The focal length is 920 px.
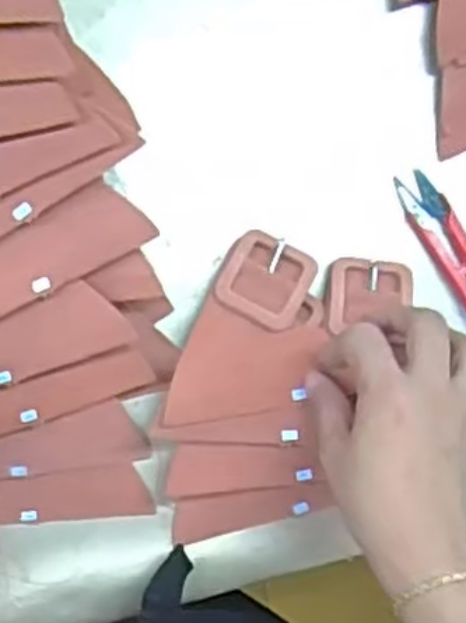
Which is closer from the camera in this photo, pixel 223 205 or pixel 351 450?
pixel 351 450

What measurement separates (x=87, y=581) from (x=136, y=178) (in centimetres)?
23.3

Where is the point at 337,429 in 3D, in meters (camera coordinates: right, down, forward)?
(0.052, 0.060, 0.471)

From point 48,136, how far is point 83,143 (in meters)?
0.018

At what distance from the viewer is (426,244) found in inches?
21.90

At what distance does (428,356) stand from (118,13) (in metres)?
0.255

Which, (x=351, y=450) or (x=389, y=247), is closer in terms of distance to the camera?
(x=351, y=450)

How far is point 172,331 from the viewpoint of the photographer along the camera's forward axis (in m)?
0.531

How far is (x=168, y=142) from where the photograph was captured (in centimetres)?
53.6

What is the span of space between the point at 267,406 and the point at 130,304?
9.6 centimetres

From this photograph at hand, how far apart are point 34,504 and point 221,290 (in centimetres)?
16.0

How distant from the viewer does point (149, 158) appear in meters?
0.532

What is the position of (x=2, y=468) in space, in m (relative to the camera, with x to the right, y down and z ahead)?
(-0.129, 0.088, 0.501)

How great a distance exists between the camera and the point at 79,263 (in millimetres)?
474

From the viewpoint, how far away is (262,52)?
0.548 m

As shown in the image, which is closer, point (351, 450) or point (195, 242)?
point (351, 450)

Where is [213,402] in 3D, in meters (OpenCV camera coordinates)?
(-0.011, 0.049, 0.497)

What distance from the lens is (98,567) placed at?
20.44 inches

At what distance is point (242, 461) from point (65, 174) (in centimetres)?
18.7

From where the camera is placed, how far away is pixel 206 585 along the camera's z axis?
523 millimetres

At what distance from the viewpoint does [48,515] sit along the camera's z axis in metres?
0.510
